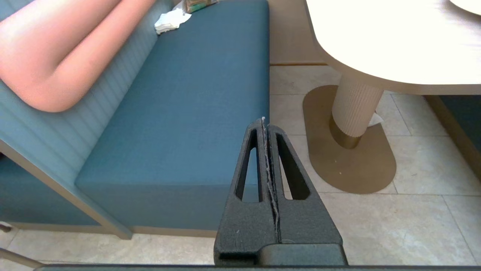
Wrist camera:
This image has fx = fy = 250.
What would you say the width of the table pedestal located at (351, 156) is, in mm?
405 mm
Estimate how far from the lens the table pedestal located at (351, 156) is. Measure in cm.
116.9 cm
